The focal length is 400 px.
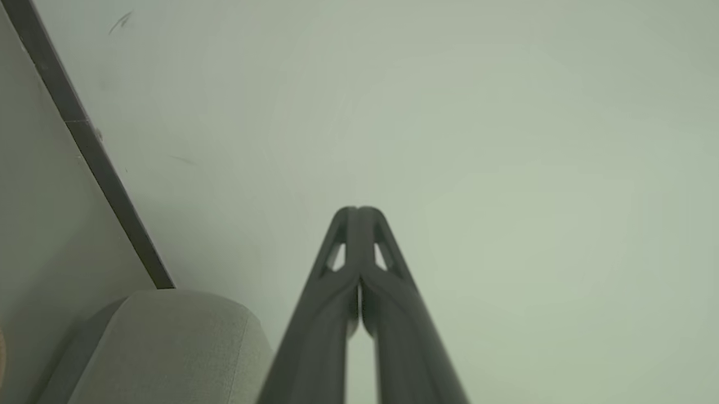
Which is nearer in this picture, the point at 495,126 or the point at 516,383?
the point at 495,126

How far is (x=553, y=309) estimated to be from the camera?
0.658 m

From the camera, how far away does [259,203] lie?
0.575m

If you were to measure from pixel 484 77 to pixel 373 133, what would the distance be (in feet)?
0.480

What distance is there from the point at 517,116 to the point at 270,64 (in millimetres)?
302

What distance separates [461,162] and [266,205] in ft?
0.912

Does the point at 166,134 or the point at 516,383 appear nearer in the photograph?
the point at 166,134

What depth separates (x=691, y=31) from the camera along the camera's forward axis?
43.0cm

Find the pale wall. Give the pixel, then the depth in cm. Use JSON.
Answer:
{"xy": [537, 84], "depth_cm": 45.7}

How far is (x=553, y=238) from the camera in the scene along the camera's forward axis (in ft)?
1.892

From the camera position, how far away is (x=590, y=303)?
64.5cm

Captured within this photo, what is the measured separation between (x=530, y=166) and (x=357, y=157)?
0.225m

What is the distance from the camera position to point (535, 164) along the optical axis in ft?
1.665

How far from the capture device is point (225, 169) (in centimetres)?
54.7

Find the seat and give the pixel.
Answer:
(169, 369)

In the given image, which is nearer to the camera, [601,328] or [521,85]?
[521,85]

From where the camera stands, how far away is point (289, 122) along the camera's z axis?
502mm

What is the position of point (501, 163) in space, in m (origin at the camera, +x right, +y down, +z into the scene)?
(0.183, -0.049, 0.506)

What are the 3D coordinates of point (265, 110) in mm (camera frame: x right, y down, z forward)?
(-117, -114, 496)
